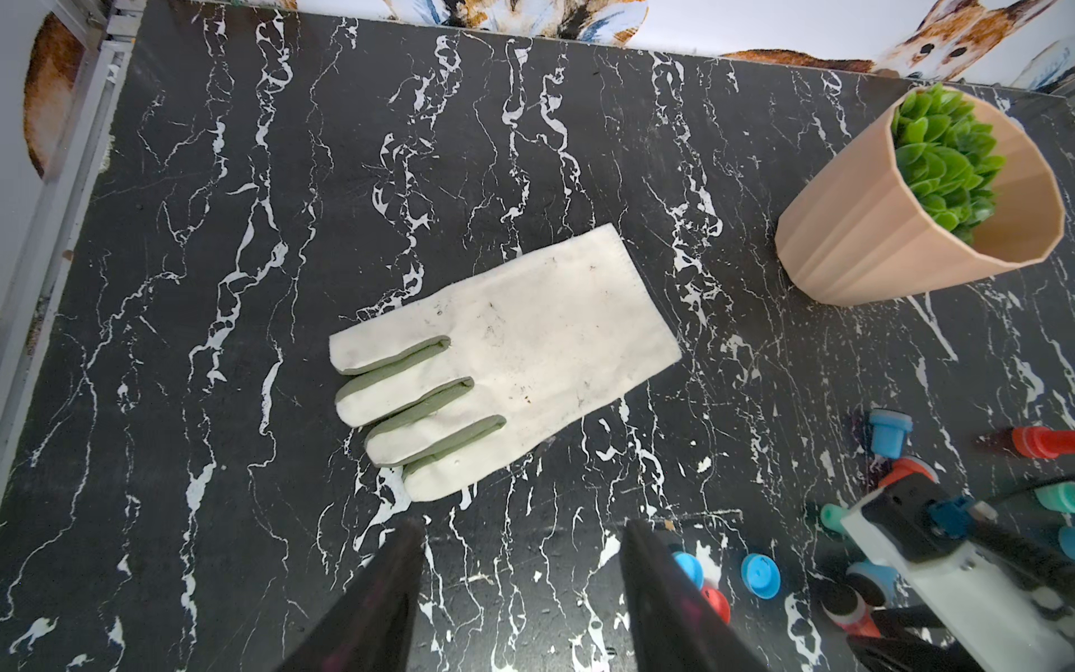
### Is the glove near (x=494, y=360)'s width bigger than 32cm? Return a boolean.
false

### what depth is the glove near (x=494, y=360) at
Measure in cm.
around 28.8cm

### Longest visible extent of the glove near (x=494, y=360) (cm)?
around 23.4cm

